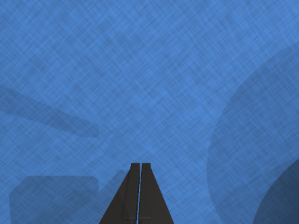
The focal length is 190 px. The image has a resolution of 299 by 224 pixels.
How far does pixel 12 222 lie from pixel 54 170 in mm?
57

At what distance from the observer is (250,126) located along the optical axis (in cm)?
13.2

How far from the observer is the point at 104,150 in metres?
0.135

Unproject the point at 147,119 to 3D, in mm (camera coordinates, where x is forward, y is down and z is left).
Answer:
(130, 5, 1)

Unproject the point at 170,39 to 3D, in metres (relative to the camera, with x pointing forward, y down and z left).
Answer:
(0.117, -0.045, -0.013)

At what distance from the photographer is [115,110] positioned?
0.420ft

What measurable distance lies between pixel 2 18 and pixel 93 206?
5.47 inches

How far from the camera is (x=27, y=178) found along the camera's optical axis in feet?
0.461

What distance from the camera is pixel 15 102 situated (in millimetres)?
126

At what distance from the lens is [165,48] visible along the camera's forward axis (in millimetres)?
118

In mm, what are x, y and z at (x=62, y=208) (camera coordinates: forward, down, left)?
(147, 73, 66)

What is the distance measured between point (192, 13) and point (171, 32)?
0.055 ft

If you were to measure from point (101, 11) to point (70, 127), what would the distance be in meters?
0.077

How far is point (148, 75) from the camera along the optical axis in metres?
0.122

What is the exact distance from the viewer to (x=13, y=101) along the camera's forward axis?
0.126m

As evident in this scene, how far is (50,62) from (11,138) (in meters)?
0.060

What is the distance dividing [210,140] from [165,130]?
0.034m

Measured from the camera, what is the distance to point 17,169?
13.8 centimetres
